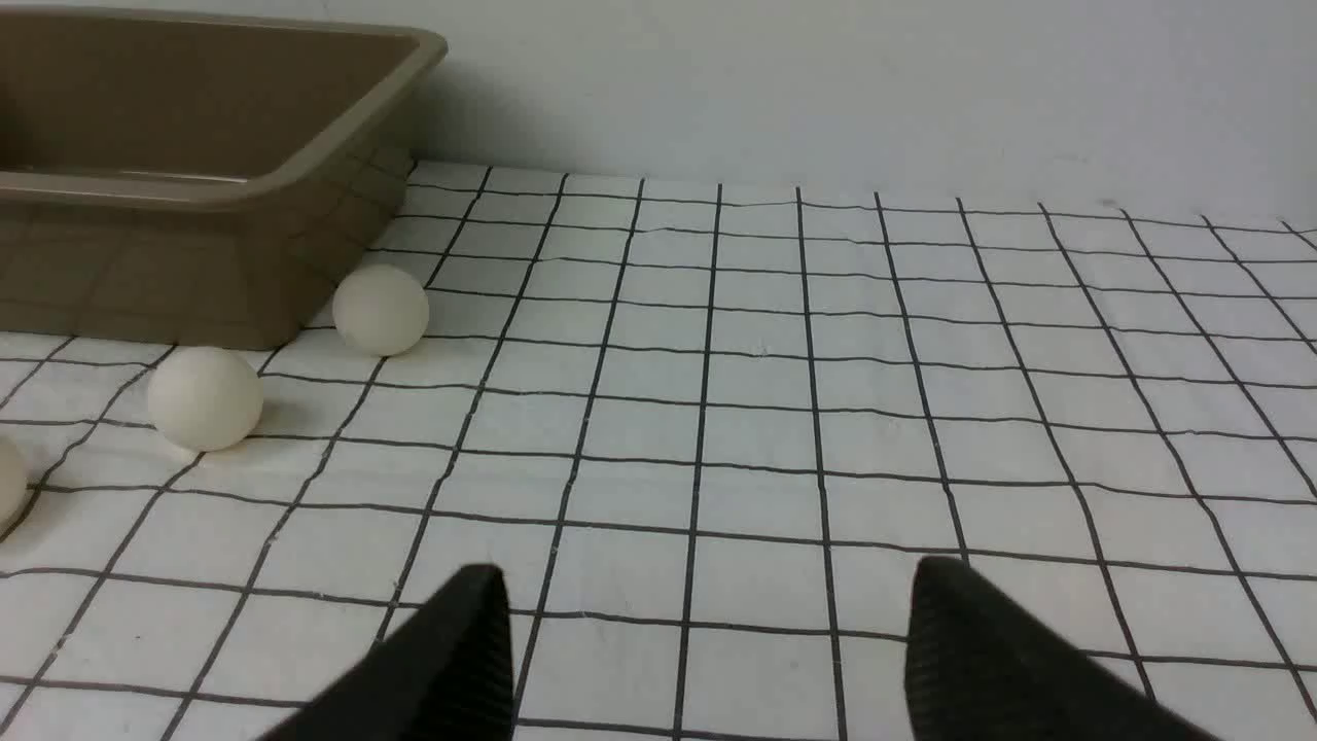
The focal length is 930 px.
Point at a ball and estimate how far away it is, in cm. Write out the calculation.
Pixel: (203, 389)
Opposite edges: (205, 347), (205, 451)
Size in pixels = 451 - 347 = 104 px
Physical size ≈ 4.3 cm
Depth = focal length * physical size / size in pixels = 930 * 4.3 / 104 = 38.5 cm
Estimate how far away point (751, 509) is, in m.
0.373
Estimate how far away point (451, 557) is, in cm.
34.4
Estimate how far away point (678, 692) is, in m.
0.301
